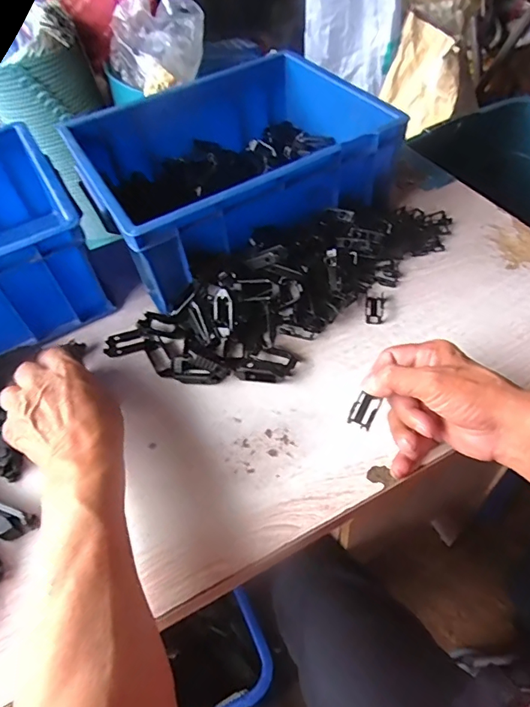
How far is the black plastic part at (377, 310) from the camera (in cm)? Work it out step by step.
Endpoints: (375, 296), (375, 324)
True span: about 3.1 cm
Span in pixels = 324 - 296 = 28 px
Focal length: about 470 px
Distance from the camera = focal length * true span / span in pixels = 470 * 3.1 / 28 = 52.0 cm
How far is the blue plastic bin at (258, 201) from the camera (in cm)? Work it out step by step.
Endpoints: (133, 262), (405, 115)
True span: about 38.9 cm
Span in pixels = sqrt((405 - 133)^2 + (262 - 115)^2) = 309 px
Distance from the camera = focal length * true span / span in pixels = 470 * 38.9 / 309 = 59.2 cm
